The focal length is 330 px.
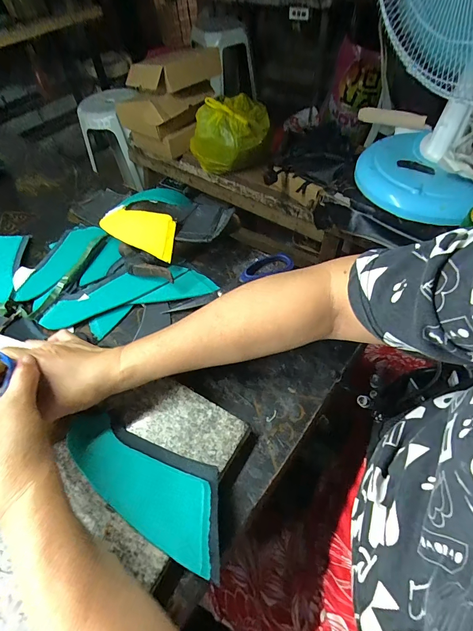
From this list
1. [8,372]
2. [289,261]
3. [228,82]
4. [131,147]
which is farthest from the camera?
[228,82]

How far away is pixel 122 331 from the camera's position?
432mm

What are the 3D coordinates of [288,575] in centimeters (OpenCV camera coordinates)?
(6.4, 32.4, 40.8)

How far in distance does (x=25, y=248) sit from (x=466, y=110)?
0.783 meters

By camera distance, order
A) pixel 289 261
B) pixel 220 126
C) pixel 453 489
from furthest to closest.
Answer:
pixel 220 126 → pixel 289 261 → pixel 453 489

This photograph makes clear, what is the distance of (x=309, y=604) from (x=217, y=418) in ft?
0.838

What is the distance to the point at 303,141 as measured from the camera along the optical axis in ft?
2.890

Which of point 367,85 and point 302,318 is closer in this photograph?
point 302,318

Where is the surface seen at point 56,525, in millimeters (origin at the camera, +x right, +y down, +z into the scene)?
(-123, 143, 224)

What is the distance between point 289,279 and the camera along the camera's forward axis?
1.021 ft

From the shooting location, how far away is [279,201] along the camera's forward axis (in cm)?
102.9

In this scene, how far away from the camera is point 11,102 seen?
1.950 m

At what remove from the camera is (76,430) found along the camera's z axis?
1.079 feet

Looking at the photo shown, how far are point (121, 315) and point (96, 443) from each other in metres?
0.178

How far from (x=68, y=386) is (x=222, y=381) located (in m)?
0.157

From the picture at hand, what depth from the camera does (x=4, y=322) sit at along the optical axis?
0.441 meters

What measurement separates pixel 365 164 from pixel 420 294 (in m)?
0.580

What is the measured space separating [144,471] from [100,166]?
6.667ft

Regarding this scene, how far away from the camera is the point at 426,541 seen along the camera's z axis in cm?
24.6

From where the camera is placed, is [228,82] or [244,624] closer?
[244,624]

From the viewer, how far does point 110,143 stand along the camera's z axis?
69.38 inches

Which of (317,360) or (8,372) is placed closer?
(8,372)

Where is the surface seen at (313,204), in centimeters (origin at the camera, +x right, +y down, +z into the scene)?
(18.1, -26.2, 77.1)
